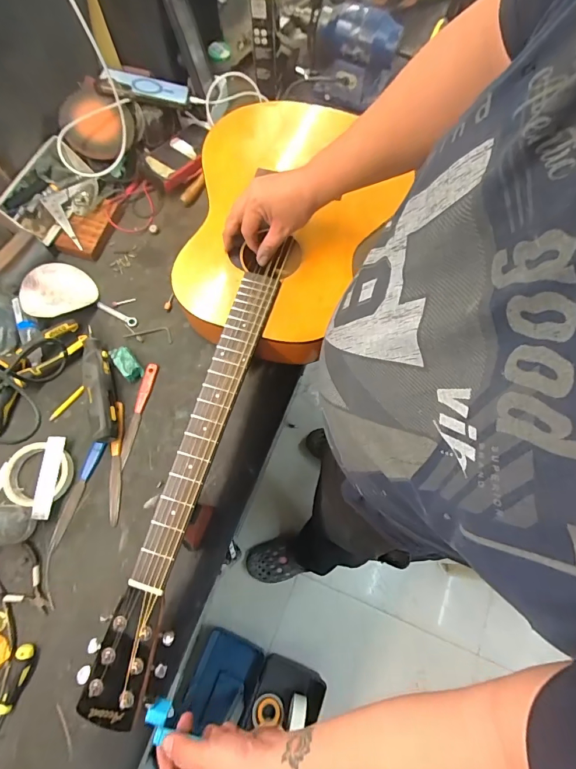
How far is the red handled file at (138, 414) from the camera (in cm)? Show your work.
Edges: (155, 364), (121, 467)
Physical size parallel to the image plane ≈ 17.8 cm
Size in pixels = √((155 - 121)² + (467 - 364)²) = 108 px
Focal length ≈ 380 px
Depth = focal length · physical size / size in pixels = 380 · 17.8 / 108 = 62.6 cm
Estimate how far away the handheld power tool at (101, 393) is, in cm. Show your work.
Edges: (89, 334), (110, 442)
Physical size parallel to the image plane ≈ 17.9 cm
Size in pixels = √((110 - 89)² + (442 - 334)²) = 110 px
Depth = focal length · physical size / size in pixels = 380 · 17.9 / 110 = 61.8 cm
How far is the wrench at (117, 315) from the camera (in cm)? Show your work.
Edges: (97, 306), (137, 325)
Physical size parallel to the image plane ≈ 7.9 cm
Size in pixels = √((137 - 97)² + (325 - 306)²) = 44 px
Depth = focal length · physical size / size in pixels = 380 · 7.9 / 44 = 68.2 cm
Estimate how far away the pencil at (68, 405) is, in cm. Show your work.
Edges: (49, 421), (84, 387)
Physical size parallel to the image plane ≈ 7.9 cm
Size in pixels = √((84 - 49)² + (421 - 387)²) = 49 px
Depth = focal length · physical size / size in pixels = 380 · 7.9 / 49 = 61.3 cm
